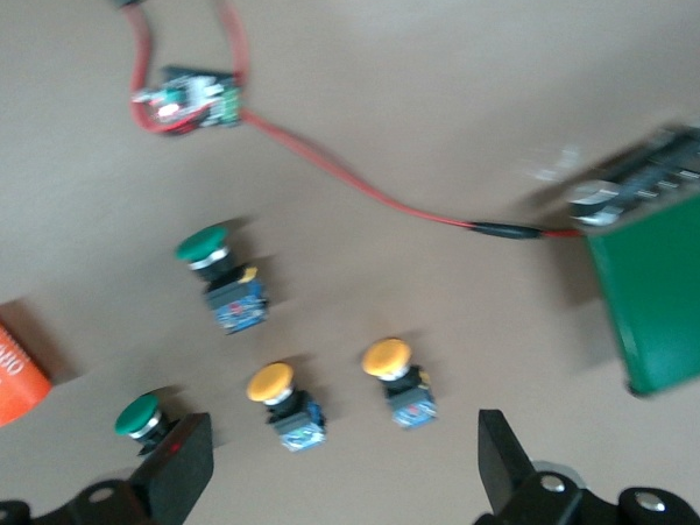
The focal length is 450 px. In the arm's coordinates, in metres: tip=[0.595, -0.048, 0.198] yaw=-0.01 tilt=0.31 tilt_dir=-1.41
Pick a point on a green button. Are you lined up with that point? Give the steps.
Green button: at (133, 419)
Where the gripper would land: (348, 229)
Error right in the picture ≈ -0.186 m
Error up in the picture ≈ -0.151 m
Picture right, in the arm's axes = (cos(yaw), sin(yaw)) = (cos(-0.01), sin(-0.01)) = (1.000, -0.010)
Picture up, in the arm's axes = (-sin(yaw), cos(yaw)) = (0.010, 1.000)
Move = error right × picture right + error up × picture up = -0.186 × (1.000, -0.010) + (-0.151) × (0.010, 1.000) = (-0.188, -0.149) m
Goal = tip + move = (0.595, -0.048) + (-0.188, -0.149) = (0.407, -0.197) m
Distance to move = √((-0.188)² + (-0.149)²) = 0.240 m
Lined up (within 0.02 m)? 0.240 ≥ 0.02, so no
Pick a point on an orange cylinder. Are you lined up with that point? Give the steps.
Orange cylinder: at (25, 385)
Where the gripper would land: (348, 229)
Error right in the picture ≈ -0.258 m
Error up in the picture ≈ -0.109 m
Picture right, in the arm's axes = (cos(yaw), sin(yaw)) = (cos(-0.01), sin(-0.01)) = (1.000, -0.010)
Picture up, in the arm's axes = (-sin(yaw), cos(yaw)) = (0.010, 1.000)
Move = error right × picture right + error up × picture up = -0.258 × (1.000, -0.010) + (-0.109) × (0.010, 1.000) = (-0.259, -0.106) m
Goal = tip + move = (0.595, -0.048) + (-0.259, -0.106) = (0.336, -0.154) m
Distance to move = √((-0.259)² + (-0.106)²) = 0.280 m
Lined up (within 0.02 m)? 0.280 ≥ 0.02, so no
